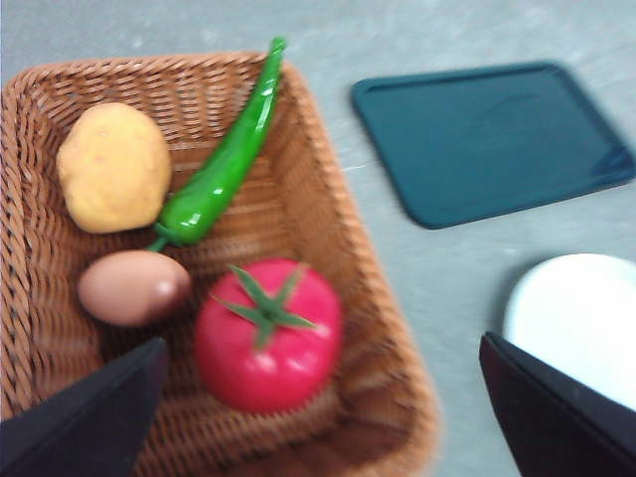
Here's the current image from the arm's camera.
Need depth of point [35, 163] from the camera. I need it in inches. Return JSON. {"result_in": 11}
Check if the potato @ [112, 167] is closer to camera than the plate @ [581, 318]. Return JSON. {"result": true}
Is the egg @ [132, 286] nearer to the point the photo was taken from than the dark tray @ [487, 139]? Return JSON. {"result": true}
Where along the depth axis is the basket @ [328, 209], counting from the camera, in inches? Return JSON. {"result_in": 12}
